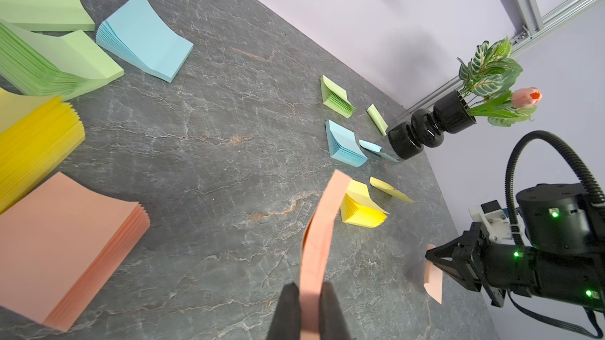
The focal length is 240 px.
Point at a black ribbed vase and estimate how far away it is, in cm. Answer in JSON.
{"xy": [418, 133], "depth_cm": 59.3}
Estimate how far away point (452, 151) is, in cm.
75.5
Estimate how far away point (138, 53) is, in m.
0.262
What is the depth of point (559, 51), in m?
0.647
